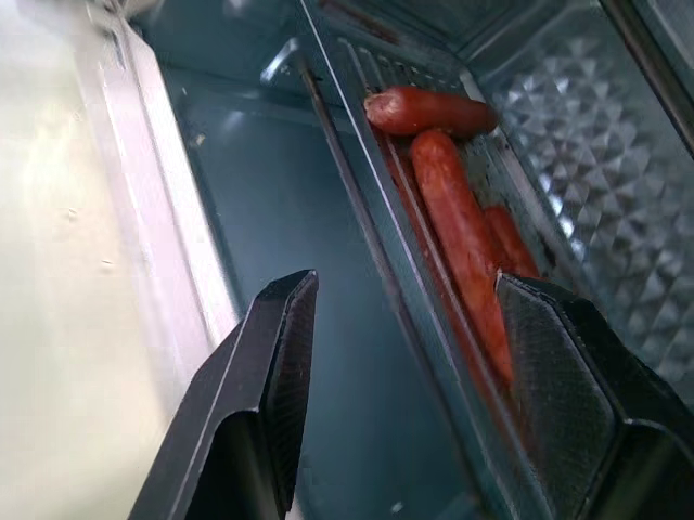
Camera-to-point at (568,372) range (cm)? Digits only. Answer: 6.8
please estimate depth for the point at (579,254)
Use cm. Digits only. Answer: 29.6
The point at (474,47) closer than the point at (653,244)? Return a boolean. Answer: false
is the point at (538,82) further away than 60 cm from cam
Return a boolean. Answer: false
